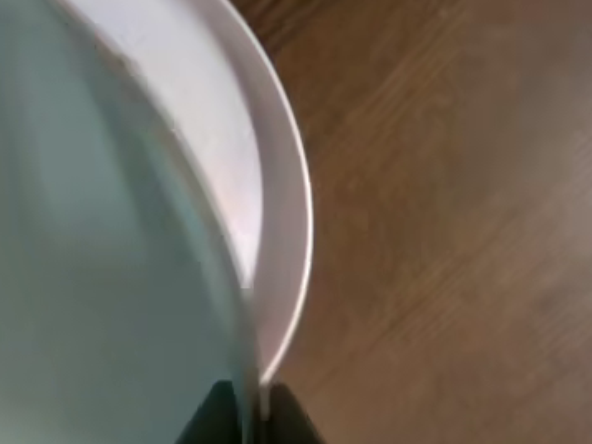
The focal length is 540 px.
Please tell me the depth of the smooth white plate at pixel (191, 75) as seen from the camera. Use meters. 0.161m
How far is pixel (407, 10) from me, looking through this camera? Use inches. 6.1in
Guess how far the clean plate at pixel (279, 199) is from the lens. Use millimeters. 166mm
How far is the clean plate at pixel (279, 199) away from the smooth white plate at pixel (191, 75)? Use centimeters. 4.6cm
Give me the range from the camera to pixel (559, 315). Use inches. 6.7in
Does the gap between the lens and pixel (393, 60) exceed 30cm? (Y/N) N
